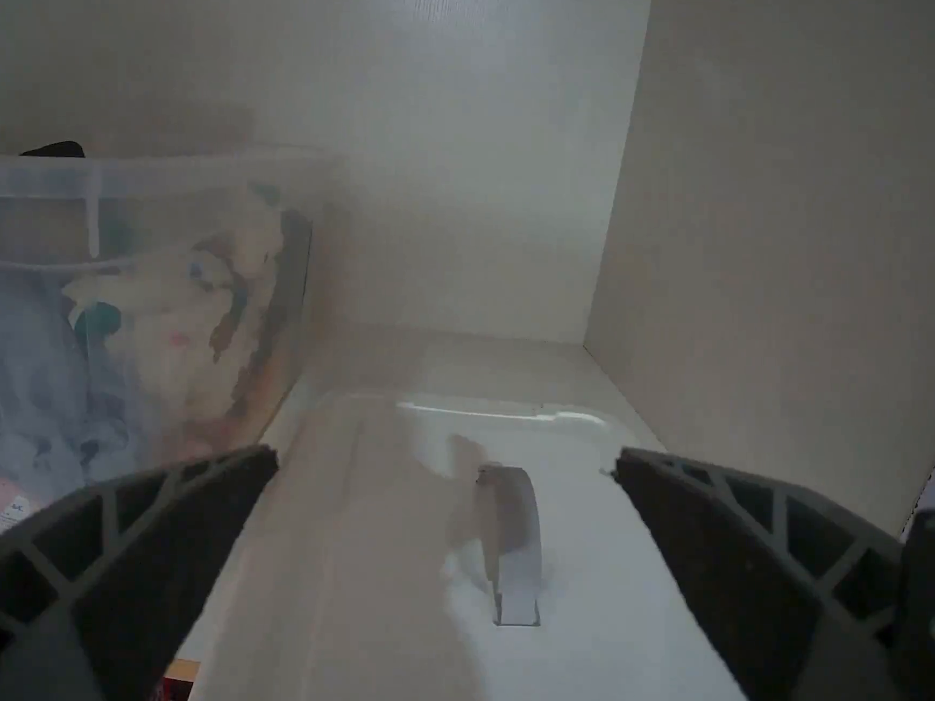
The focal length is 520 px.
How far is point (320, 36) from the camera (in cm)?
61.3
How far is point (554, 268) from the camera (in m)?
0.724
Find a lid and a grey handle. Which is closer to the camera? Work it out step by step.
Lid: at (363, 698), depth ≈ 21.7 cm
Grey handle: at (512, 490), depth ≈ 31.6 cm
Compare the depths: 21.7 < 31.6
Closer: lid
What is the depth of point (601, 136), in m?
0.671
